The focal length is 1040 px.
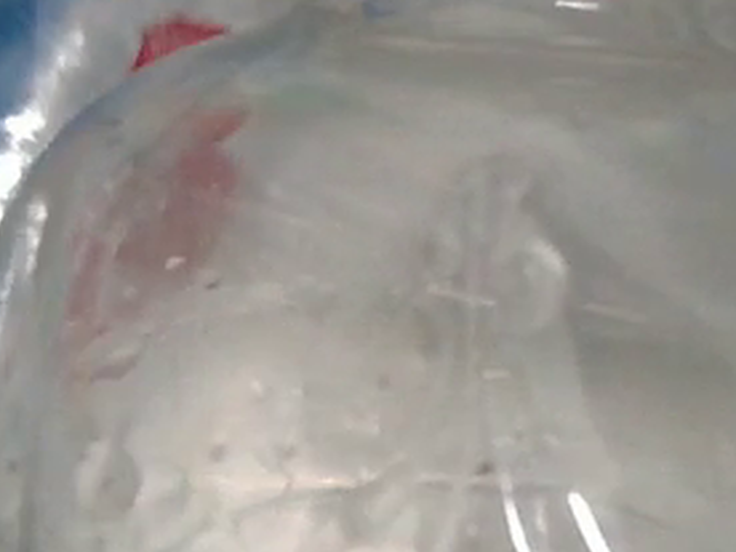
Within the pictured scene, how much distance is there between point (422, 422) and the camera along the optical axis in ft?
0.23

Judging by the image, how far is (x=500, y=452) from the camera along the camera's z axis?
6.8 centimetres

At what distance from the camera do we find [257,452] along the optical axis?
0.07 meters

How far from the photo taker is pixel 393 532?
0.216ft

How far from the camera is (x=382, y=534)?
0.216 feet
